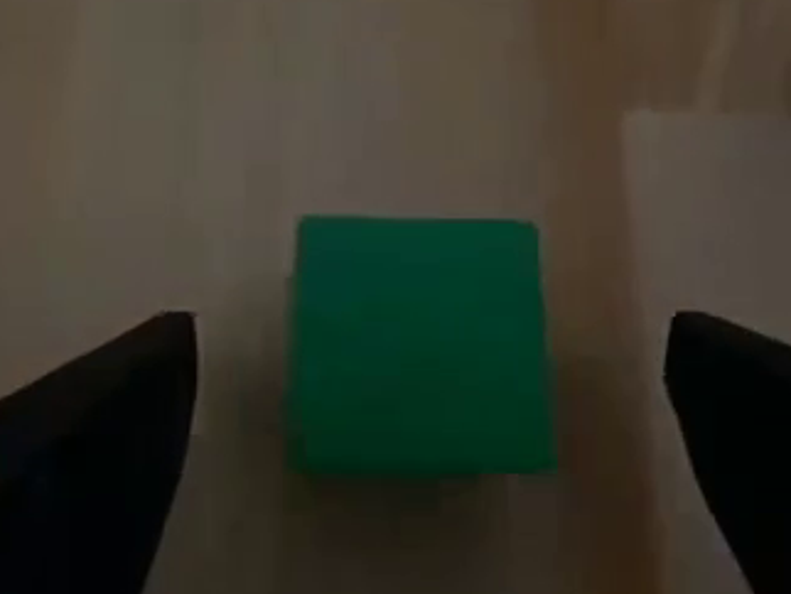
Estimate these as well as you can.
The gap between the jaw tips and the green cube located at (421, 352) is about 2 cm.
